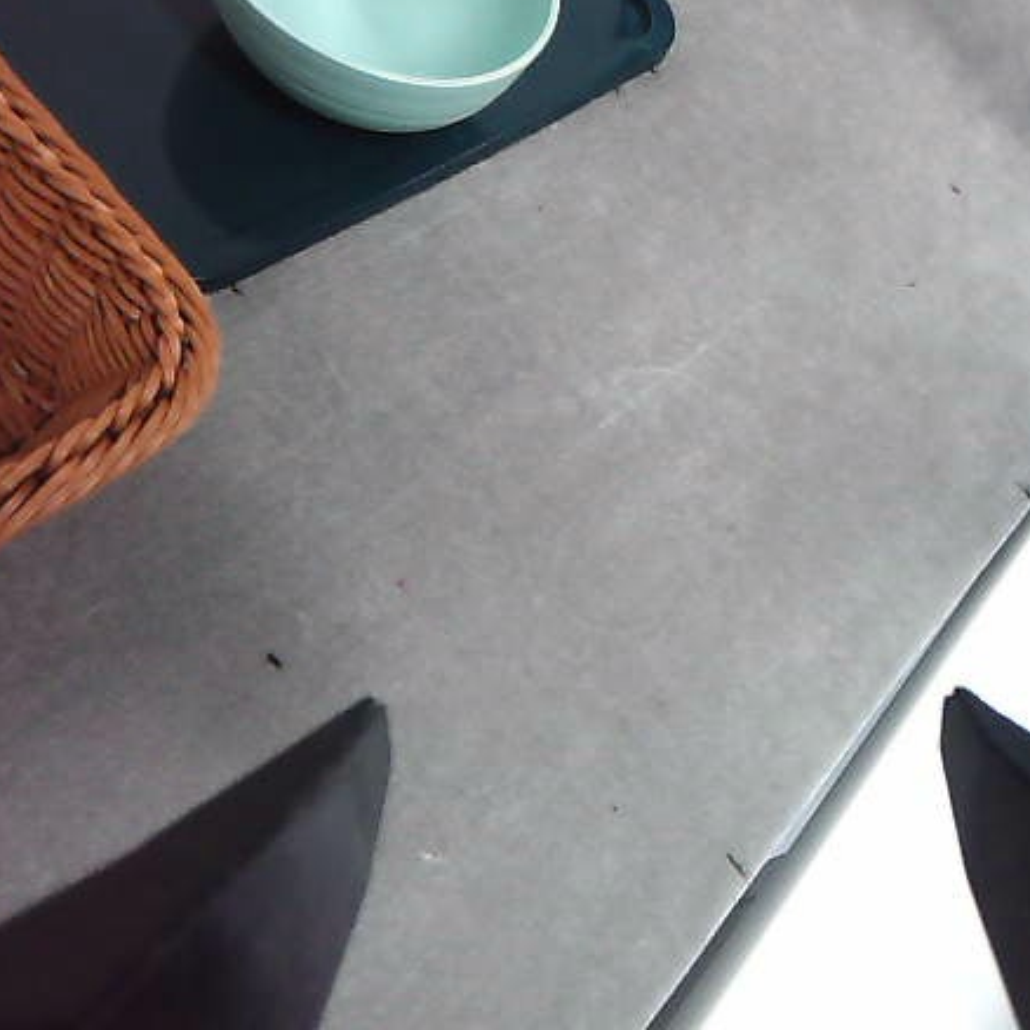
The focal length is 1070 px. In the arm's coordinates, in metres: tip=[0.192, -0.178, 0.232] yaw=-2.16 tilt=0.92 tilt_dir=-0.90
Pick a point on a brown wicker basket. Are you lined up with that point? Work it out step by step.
Brown wicker basket: pixel (57, 358)
Going straight down, the gripper lands at: (386, 919)
Gap right in the picture ≈ -0.111 m
Gap up in the picture ≈ 0.134 m
Picture right, in the arm's axes = (cos(yaw), sin(yaw)) = (cos(-2.16), sin(-2.16)) = (-0.556, -0.831)
Picture up, in the arm's axes = (-sin(yaw), cos(yaw)) = (0.831, -0.556)
Move = gap right · picture right + gap up · picture up = -0.111 · (-0.556, -0.831) + 0.134 · (0.831, -0.556) = (0.173, 0.018) m
New position = tip + move = (0.192, -0.178) + (0.173, 0.018) = (0.365, -0.160) m
Distance to move = √(0.173² + 0.018²) = 0.174 m
Lined up (within 0.02 m)? 0.174 ≥ 0.02, so no
